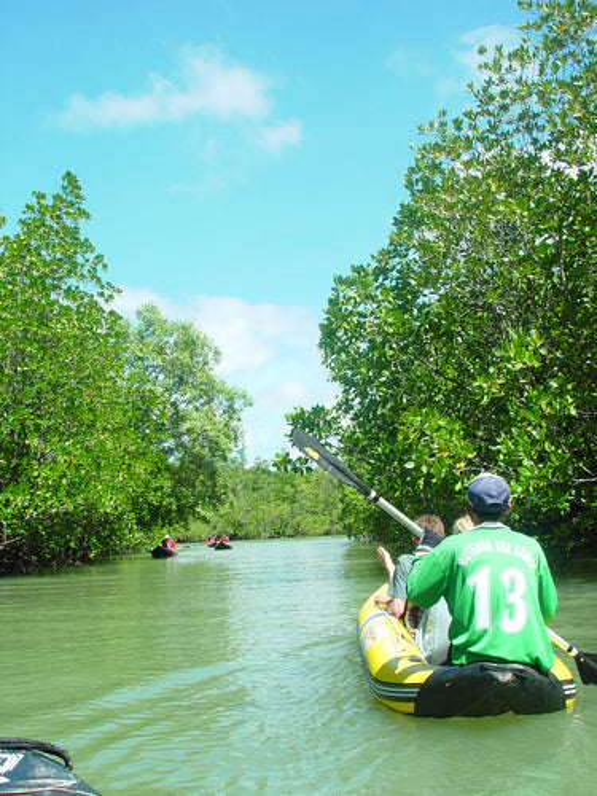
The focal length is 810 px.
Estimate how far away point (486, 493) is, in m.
4.668
